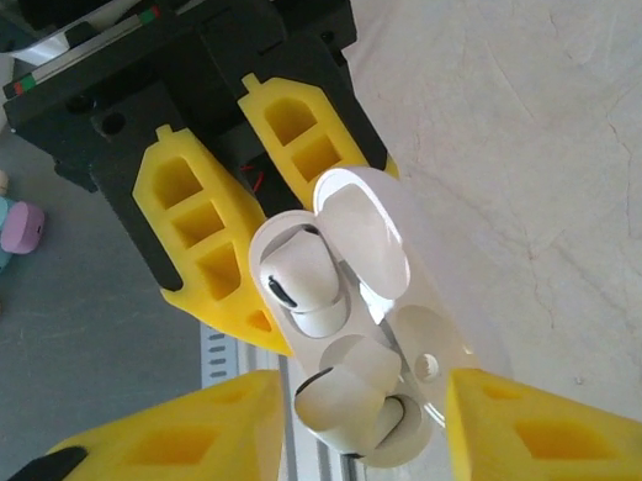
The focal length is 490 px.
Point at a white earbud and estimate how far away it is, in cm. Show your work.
Location: (344, 402)
Edge pixels: (318, 436), (398, 356)
Size in pixels = √((398 - 318)² + (436 - 356)²) = 113 px
Actual size ≈ 2.2 cm
Depth = focal length × actual size / size in pixels = 490 × 2.2 / 113 = 9.5 cm
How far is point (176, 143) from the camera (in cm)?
11.6
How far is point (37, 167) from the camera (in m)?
0.608
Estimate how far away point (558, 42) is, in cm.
39.0
